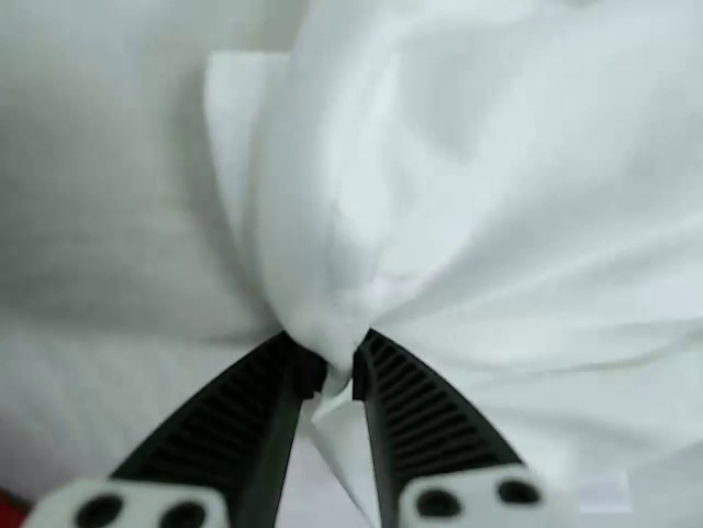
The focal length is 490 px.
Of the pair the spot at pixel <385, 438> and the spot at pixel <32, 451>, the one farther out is the spot at pixel <32, 451>.
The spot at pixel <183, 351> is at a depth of 0.120 m.
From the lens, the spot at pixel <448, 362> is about 0.174 m away.
